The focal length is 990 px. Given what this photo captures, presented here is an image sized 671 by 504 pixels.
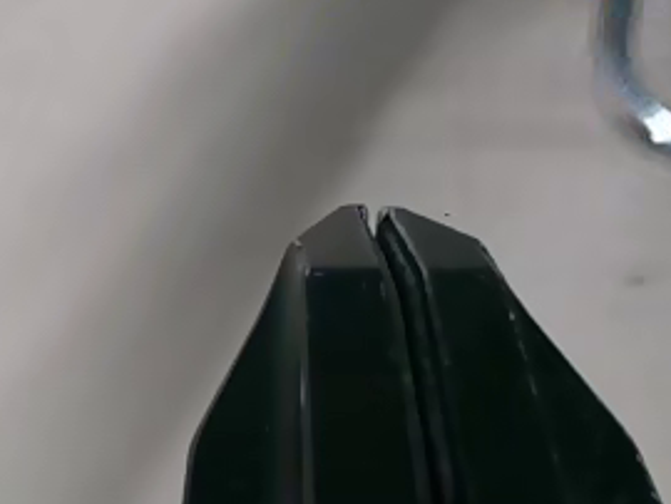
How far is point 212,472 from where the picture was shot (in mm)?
66

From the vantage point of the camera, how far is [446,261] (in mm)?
80

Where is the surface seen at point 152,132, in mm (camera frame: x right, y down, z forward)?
(-61, -40, 325)

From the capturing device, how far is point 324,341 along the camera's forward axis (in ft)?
0.235

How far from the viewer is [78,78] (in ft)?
1.098

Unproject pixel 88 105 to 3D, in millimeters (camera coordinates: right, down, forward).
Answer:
(-85, -50, 329)

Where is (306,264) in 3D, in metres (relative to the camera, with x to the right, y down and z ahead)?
(-0.002, 0.001, 0.079)

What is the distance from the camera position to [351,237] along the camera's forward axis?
0.284ft

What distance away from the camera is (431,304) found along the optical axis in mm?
75

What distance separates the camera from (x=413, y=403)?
0.225 ft

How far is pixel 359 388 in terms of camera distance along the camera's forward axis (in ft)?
0.225

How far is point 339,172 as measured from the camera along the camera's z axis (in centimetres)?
32.6
